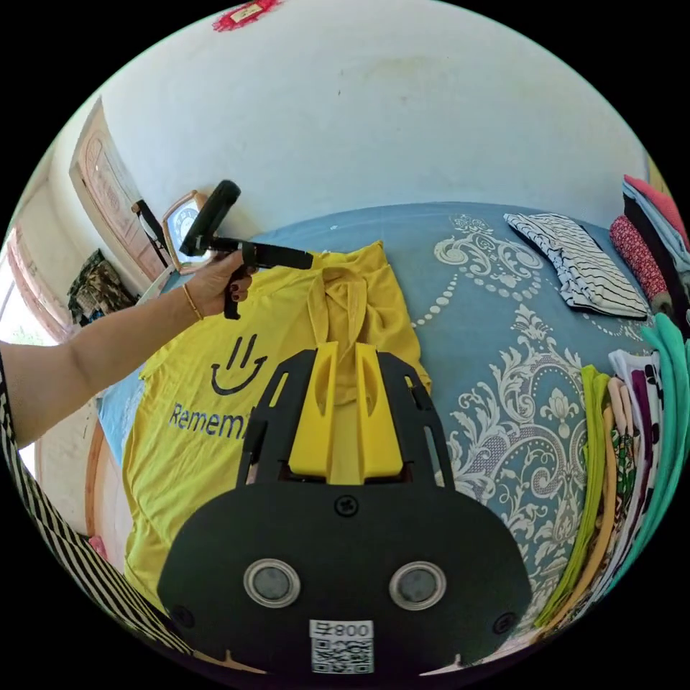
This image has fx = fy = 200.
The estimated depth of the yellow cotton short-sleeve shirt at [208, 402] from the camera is 32 centimeters.
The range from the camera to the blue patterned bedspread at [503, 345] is 23 centimeters.
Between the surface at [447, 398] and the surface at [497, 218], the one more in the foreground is the surface at [447, 398].
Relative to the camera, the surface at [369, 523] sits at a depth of 4 centimeters.
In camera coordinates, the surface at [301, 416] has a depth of 7 centimeters.
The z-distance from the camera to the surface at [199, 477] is 23 centimeters.
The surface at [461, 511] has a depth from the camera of 4 centimeters.
